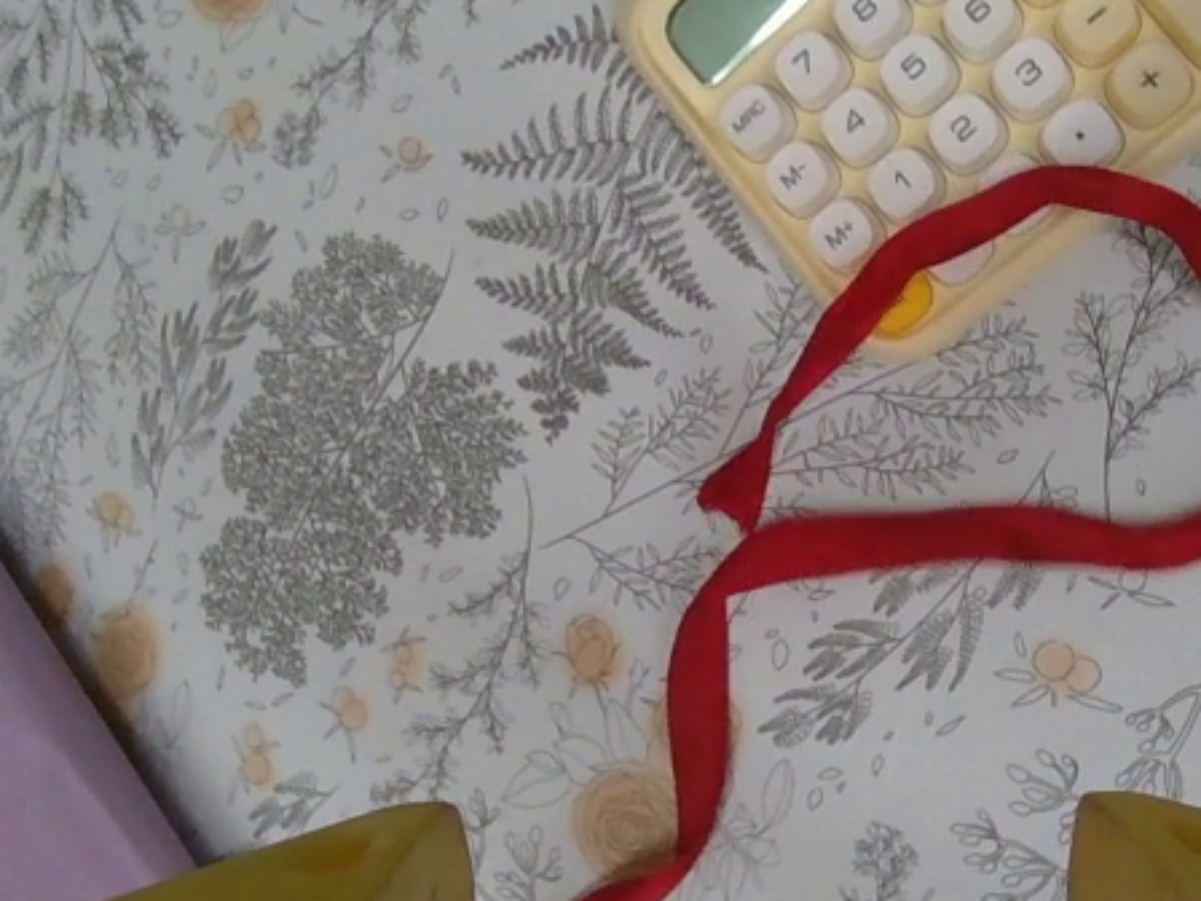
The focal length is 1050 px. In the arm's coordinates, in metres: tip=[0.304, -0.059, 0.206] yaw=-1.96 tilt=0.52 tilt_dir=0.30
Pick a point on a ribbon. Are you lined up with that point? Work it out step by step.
Ribbon: pixel (966, 534)
Spot straight below the gripper: (1012, 554)
Error right in the picture ≈ -0.012 m
Error up in the picture ≈ 0.005 m
Picture right, in the arm's axes = (cos(yaw), sin(yaw)) = (cos(-1.96), sin(-1.96)) = (-0.379, -0.925)
Picture up, in the arm's axes = (-sin(yaw), cos(yaw)) = (0.925, -0.379)
Move = error right * picture right + error up * picture up = -0.012 * (-0.379, -0.925) + 0.005 * (0.925, -0.379) = (0.009, 0.009) m
Goal = tip + move = (0.304, -0.059) + (0.009, 0.009) = (0.313, -0.050) m
Length of the move = sqrt(0.009^2 + 0.009^2) = 0.013 m
Lined up (within 0.02 m)? 0.013 < 0.02, so yes
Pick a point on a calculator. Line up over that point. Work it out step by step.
Calculator: pixel (966, 9)
Spot straight below the gripper: (1012, 554)
Error right in the picture ≈ -0.006 m
Error up in the picture ≈ 0.130 m
Picture right, in the arm's axes = (cos(yaw), sin(yaw)) = (cos(-1.96), sin(-1.96)) = (-0.379, -0.925)
Picture up, in the arm's axes = (-sin(yaw), cos(yaw)) = (0.925, -0.379)
Move = error right * picture right + error up * picture up = -0.006 * (-0.379, -0.925) + 0.130 * (0.925, -0.379) = (0.123, -0.044) m
Goal = tip + move = (0.304, -0.059) + (0.123, -0.044) = (0.427, -0.103) m
Length of the move = sqrt(0.123^2 + (-0.044)^2) = 0.131 m
Lined up before the move (within 0.02 m)? 0.131 >= 0.02, so no
